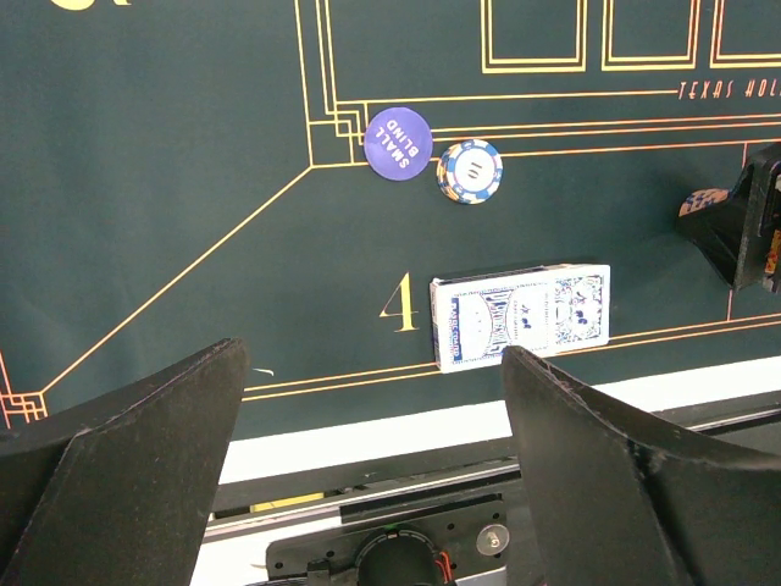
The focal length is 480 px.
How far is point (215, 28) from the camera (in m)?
0.292
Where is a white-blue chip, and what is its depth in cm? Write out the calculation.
Pixel: (472, 173)
Endpoints: (473, 139), (473, 203)
Size in pixels = 203 - 139 = 64 px
Actual size ≈ 4.2 cm
Depth = focal length × actual size / size in pixels = 480 × 4.2 / 64 = 31.5 cm
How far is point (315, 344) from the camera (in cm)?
34.7
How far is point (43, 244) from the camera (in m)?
0.298
